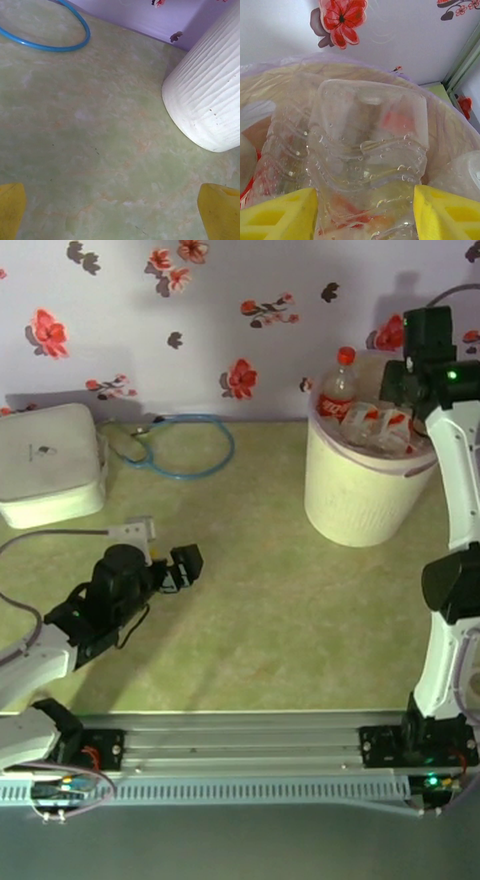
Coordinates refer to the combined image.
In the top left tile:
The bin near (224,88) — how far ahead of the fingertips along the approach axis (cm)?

22.6cm

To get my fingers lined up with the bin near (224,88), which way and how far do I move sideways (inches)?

right: 6.9in

